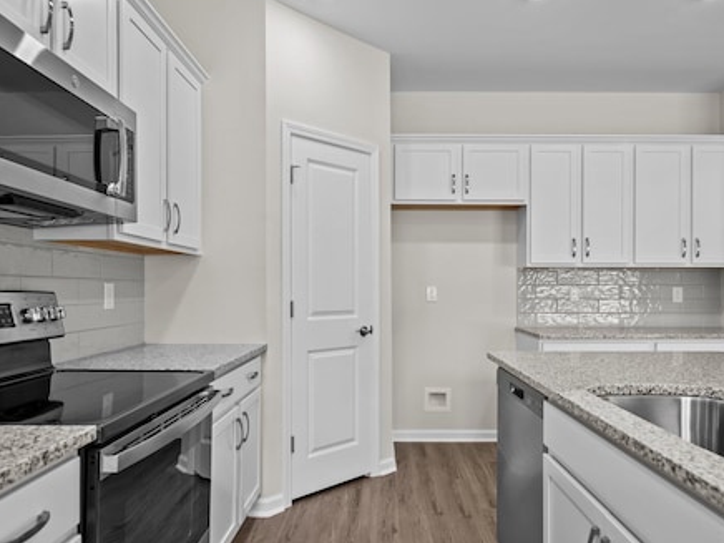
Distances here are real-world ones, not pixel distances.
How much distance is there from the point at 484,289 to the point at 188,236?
2.32 metres

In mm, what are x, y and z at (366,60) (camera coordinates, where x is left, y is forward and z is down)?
(-33, 3290, -1327)

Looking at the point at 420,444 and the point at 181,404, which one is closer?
the point at 181,404

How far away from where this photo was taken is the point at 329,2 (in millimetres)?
2841

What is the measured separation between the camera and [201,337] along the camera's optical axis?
2.74m

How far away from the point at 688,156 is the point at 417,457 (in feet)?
9.52

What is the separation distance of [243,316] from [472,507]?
1.60 metres

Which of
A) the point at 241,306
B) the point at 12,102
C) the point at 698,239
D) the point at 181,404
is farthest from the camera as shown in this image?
the point at 698,239

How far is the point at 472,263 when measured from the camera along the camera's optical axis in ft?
13.1

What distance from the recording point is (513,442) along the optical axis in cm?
193

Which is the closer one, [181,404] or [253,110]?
[181,404]

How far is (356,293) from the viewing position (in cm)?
312

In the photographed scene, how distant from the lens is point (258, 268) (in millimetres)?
2759

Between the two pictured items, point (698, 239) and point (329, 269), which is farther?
point (698, 239)

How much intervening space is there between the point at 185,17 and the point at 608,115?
3.13m

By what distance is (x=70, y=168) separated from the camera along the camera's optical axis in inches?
60.3

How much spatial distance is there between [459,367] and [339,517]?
170 centimetres

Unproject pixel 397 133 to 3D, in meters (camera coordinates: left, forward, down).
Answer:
(-0.28, 3.95, -1.05)

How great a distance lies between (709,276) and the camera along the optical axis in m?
3.91

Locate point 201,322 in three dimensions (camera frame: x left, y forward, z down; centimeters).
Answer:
(84, 275, 28)

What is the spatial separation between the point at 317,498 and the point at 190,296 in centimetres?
131

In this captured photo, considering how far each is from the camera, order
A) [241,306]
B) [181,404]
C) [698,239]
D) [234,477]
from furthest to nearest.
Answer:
1. [698,239]
2. [241,306]
3. [234,477]
4. [181,404]

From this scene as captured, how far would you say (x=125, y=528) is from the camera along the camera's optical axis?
1.20 meters
